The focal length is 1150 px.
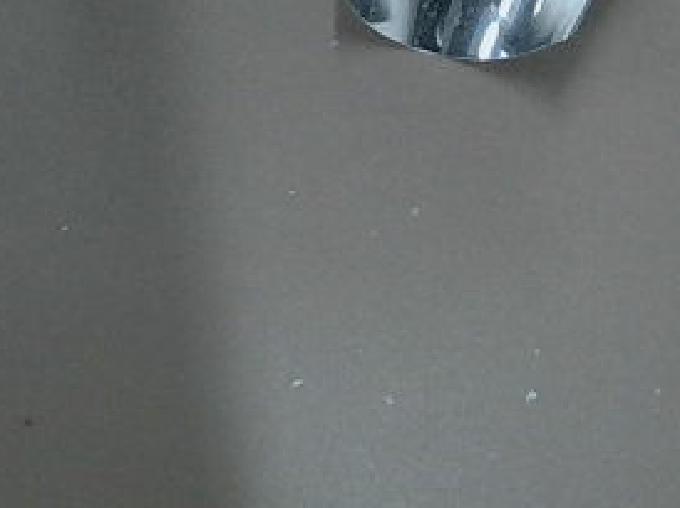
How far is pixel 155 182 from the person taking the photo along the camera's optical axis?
33.1 centimetres

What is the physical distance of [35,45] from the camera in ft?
1.068

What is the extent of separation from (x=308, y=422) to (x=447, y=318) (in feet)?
0.166

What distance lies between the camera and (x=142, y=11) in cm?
32.4

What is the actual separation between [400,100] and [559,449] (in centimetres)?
11.1

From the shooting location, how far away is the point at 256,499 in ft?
1.129

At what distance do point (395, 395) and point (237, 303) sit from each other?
0.174 feet

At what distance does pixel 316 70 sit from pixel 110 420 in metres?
0.118

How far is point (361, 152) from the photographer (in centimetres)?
32.9

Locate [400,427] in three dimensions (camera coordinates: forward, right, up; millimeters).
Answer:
(340, 18, -50)

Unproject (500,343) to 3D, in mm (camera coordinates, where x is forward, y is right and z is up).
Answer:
(336, 46, -26)

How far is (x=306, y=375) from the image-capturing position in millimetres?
338

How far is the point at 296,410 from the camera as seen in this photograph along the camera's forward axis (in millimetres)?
340

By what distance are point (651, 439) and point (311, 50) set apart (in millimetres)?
150

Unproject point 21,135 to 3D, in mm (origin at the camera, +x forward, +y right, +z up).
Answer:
(329, -92, 34)

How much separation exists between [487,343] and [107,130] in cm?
12.6

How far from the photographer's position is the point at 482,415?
339mm

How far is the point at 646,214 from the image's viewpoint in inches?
12.99
